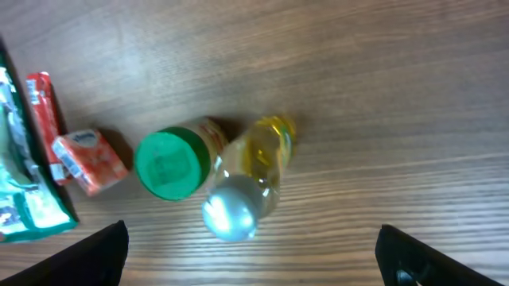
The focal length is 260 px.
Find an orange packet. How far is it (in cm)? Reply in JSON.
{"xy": [85, 153], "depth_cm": 30.1}
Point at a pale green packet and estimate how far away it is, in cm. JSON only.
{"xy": [36, 218], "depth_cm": 38.9}
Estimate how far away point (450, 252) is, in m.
0.273
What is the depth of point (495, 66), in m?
0.225
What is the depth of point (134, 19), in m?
0.291
